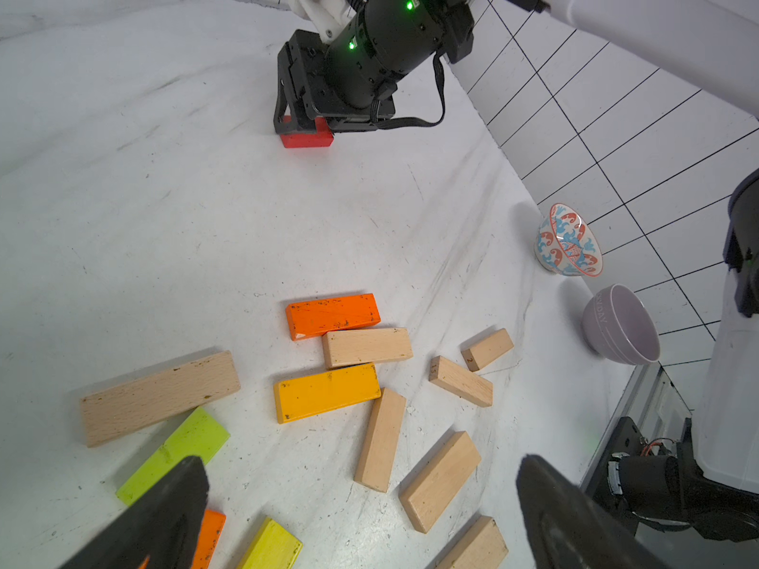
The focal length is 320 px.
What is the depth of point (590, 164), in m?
0.570
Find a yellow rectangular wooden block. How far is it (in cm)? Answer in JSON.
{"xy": [314, 395], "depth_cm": 25.9}
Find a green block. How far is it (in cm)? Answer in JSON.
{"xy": [199, 436], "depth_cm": 21.3}
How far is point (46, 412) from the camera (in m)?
0.193
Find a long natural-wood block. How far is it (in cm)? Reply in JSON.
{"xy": [135, 404], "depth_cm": 20.4}
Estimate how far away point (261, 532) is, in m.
0.212
